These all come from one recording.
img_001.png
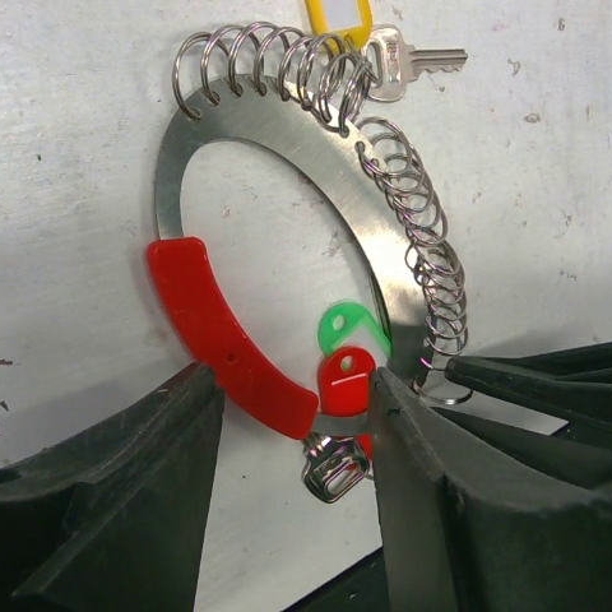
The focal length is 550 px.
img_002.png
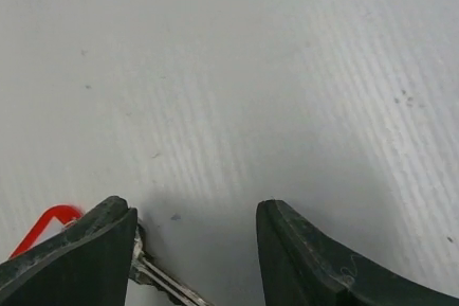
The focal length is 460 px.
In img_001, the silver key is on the right.
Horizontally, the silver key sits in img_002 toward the left.
